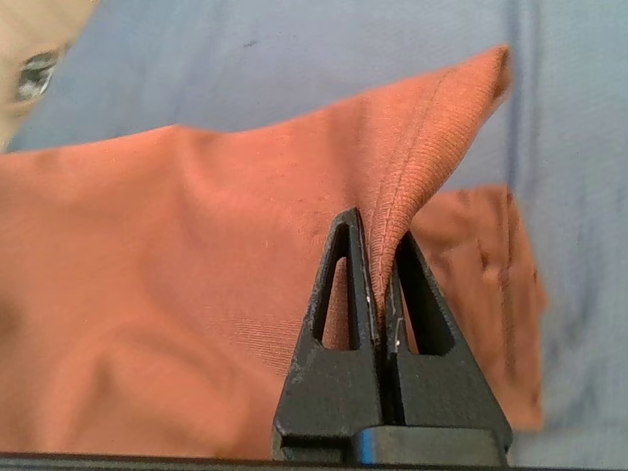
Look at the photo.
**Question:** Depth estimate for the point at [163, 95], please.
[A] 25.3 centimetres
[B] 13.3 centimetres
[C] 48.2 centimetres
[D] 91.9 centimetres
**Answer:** C

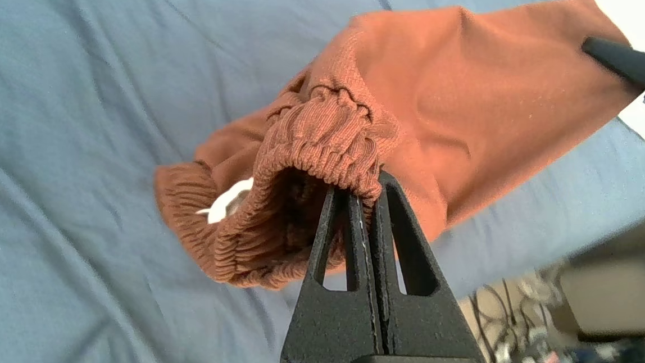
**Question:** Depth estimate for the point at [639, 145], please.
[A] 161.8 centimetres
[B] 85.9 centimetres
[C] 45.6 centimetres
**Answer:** B

